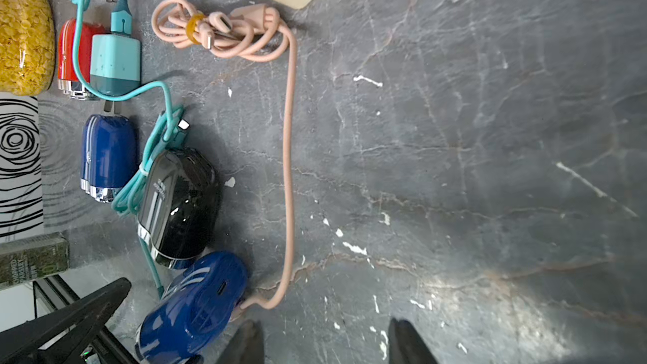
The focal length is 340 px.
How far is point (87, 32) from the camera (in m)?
0.31
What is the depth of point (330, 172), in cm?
16.9
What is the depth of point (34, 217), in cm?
56.8
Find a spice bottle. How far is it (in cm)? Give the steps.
Position in the image: (5, 264)
Opposite edges: (3, 243), (13, 285)
Apparent size = sqrt((13 - 3)^2 + (285 - 243)^2) = 43 px
Actual size: about 4.9 cm
Distance = focal length * actual size / apparent size = 340 * 4.9 / 43 = 38.7 cm
